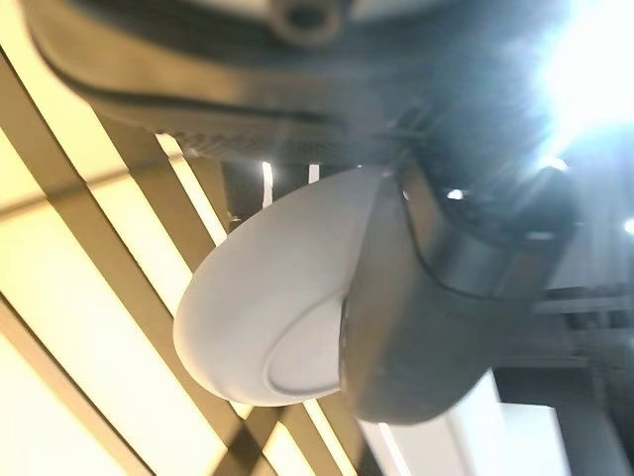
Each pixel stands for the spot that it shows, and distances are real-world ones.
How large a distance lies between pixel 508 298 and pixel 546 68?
5.0 cm

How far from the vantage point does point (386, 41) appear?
1.91 inches

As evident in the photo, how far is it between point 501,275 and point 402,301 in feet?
0.074

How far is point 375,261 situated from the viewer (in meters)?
0.079

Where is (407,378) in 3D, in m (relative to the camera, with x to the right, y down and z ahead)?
(0.022, 0.036, 0.086)

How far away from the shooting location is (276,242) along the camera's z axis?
0.263 ft

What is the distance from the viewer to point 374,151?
65mm

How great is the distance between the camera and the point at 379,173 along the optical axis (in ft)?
0.249

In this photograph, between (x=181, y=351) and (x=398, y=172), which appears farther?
(x=181, y=351)

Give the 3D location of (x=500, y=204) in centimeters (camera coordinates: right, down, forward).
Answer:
(3.6, -1.0, 6.3)

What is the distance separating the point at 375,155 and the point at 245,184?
0.241 feet

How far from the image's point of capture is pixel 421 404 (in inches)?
3.64

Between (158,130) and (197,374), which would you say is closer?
(158,130)

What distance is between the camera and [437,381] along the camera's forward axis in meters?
0.086

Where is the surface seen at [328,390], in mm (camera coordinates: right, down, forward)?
(-1, 49, 108)

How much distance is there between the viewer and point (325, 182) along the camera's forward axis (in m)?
0.078

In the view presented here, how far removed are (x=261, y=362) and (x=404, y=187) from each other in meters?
0.065

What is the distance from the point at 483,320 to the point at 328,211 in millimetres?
47

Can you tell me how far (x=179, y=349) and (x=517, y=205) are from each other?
0.099m

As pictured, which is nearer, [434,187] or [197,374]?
[434,187]

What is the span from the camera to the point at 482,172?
0.207ft

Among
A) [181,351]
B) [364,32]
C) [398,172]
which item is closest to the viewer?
[364,32]

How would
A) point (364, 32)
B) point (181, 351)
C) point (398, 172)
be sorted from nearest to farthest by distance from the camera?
1. point (364, 32)
2. point (398, 172)
3. point (181, 351)
